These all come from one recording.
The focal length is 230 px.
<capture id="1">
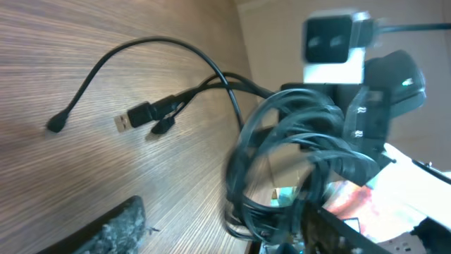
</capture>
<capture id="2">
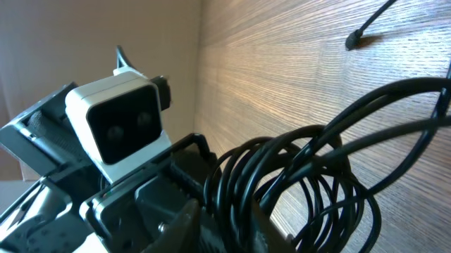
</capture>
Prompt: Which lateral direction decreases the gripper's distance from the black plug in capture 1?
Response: left

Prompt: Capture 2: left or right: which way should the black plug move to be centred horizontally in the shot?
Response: left

